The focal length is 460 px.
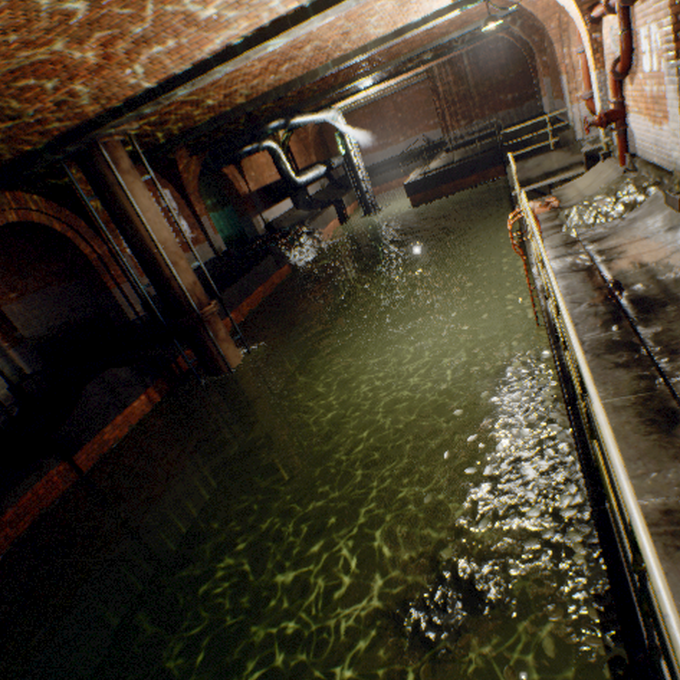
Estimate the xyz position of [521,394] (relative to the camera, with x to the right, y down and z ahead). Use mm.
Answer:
(5151, 1566, 12454)

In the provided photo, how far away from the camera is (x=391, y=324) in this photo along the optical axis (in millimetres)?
22281

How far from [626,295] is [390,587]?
7.48m

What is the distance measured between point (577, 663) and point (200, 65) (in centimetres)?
1020

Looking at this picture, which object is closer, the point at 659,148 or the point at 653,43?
the point at 653,43

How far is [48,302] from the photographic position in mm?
17000

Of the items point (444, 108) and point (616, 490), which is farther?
point (444, 108)

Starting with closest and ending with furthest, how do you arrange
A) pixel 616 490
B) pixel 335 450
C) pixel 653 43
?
pixel 616 490, pixel 653 43, pixel 335 450

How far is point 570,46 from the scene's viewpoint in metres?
13.1

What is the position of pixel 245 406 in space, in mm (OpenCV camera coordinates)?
(-2545, 1873, 12904)

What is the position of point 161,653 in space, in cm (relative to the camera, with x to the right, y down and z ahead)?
(-370, 661, 961)

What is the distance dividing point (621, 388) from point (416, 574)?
7.07 metres

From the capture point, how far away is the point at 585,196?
9.04 m

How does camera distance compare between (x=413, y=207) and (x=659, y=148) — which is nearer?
(x=659, y=148)

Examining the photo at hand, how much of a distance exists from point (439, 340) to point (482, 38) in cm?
1174

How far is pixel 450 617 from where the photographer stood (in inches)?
316

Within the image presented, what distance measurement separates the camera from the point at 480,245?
24.3m

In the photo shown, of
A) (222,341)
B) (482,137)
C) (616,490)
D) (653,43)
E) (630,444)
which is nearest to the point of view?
(616,490)

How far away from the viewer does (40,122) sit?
24.8ft

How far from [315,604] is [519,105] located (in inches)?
937

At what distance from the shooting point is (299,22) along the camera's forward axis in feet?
21.3

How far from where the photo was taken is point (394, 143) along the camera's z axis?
3476 cm

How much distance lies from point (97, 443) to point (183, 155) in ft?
37.7
